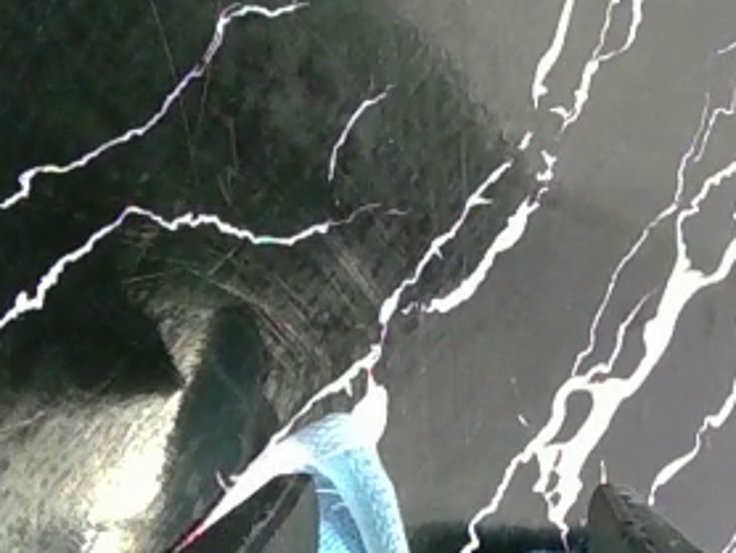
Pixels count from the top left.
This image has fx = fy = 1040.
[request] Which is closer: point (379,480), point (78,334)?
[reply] point (78,334)
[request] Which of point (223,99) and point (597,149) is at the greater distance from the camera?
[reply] point (597,149)
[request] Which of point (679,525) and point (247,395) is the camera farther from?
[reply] point (679,525)
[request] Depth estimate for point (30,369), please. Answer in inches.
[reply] 5.8
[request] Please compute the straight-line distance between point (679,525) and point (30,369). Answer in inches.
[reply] 6.5
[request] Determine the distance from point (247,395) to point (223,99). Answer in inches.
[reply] 1.9
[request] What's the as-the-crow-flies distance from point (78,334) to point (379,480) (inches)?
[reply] 2.2
